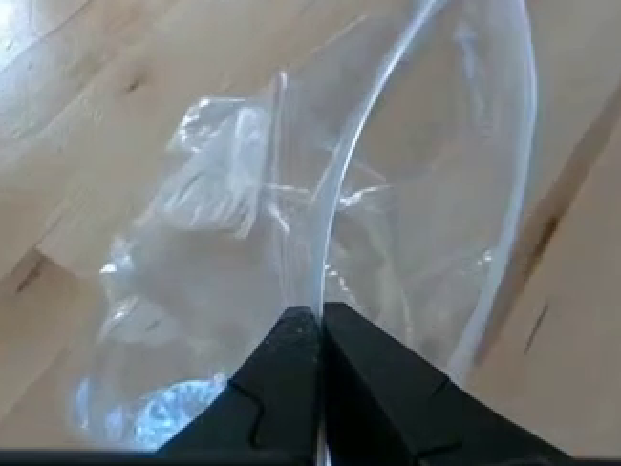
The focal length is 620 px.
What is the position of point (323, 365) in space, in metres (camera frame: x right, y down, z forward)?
(0.002, 0.019, 0.089)

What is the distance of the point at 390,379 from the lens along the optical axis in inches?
3.02

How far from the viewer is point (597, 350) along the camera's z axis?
23.1 cm

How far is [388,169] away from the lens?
272 millimetres

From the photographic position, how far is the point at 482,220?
0.259 meters

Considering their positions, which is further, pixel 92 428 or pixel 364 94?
pixel 364 94

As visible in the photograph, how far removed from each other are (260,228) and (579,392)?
13.2 centimetres

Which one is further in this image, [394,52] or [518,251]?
[394,52]

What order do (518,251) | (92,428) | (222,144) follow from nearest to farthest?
(92,428) < (518,251) < (222,144)

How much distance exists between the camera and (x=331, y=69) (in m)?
0.303

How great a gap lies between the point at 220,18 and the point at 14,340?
194 mm

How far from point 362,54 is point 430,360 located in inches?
6.15

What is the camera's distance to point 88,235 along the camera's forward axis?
0.848 feet

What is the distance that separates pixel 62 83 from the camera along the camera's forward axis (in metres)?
0.304

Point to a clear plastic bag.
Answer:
(344, 239)

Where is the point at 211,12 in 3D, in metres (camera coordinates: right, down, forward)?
(-0.054, -0.119, 0.327)

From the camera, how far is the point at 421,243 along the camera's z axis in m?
0.254

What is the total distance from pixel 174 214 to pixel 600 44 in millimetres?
218
